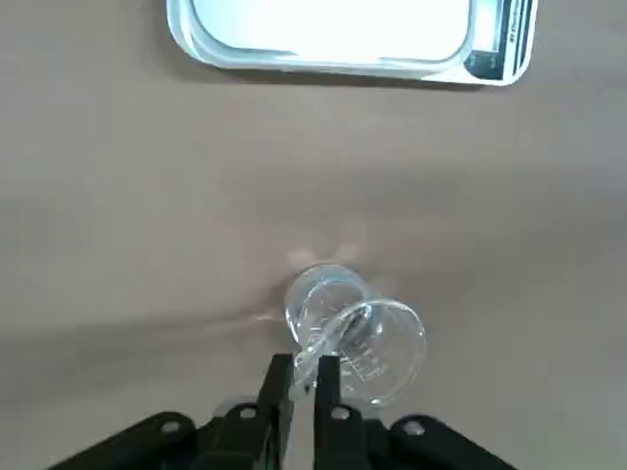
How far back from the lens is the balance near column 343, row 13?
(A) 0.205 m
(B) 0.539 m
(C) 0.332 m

(A)

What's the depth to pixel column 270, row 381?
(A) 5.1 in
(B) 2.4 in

(A)

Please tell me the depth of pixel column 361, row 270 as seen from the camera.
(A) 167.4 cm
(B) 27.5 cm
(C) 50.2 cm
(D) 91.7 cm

(B)

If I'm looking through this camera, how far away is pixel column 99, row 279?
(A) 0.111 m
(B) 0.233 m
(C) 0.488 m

(B)

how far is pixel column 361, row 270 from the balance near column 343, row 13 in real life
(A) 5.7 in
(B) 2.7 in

(A)

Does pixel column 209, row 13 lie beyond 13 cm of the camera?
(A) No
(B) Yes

(B)

